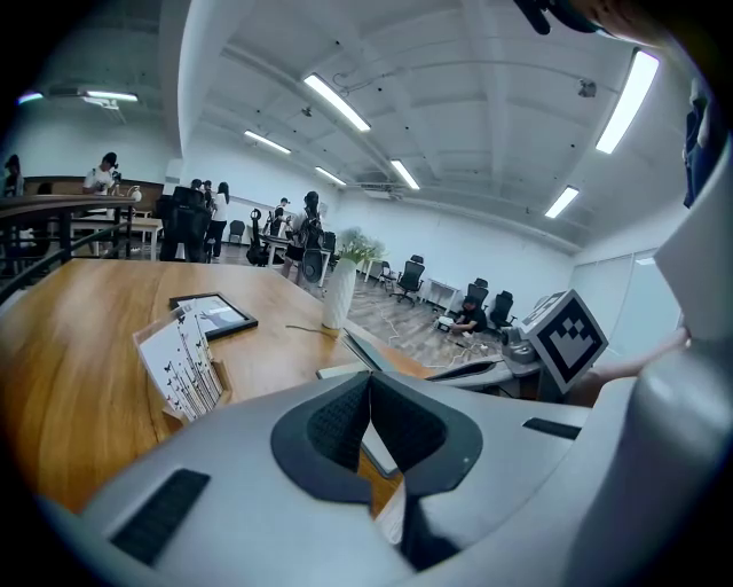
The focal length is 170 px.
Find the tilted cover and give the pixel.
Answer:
(357,343)

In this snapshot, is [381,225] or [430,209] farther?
[381,225]

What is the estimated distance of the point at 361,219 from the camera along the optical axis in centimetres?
579.8

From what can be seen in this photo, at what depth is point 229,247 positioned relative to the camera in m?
3.99

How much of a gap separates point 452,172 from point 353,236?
4915 mm

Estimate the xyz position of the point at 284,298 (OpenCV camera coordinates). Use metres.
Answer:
(-0.297, 0.033, 0.588)

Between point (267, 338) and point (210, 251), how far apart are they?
7.010 ft

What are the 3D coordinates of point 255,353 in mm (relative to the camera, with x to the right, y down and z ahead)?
(-218, 127, 295)

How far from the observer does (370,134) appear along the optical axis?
3.19 m

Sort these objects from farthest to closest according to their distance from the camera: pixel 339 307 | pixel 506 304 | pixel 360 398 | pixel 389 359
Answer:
1. pixel 506 304
2. pixel 339 307
3. pixel 389 359
4. pixel 360 398

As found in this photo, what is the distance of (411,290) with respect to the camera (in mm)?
4220

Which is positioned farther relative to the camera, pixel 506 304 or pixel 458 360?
pixel 506 304

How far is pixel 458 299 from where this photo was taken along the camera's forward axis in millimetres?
4213

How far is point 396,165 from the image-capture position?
3104 millimetres

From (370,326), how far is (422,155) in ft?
13.51

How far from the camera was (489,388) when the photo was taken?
0.438 feet

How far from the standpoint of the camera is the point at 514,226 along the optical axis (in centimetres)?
348.5

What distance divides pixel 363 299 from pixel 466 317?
219.6 centimetres
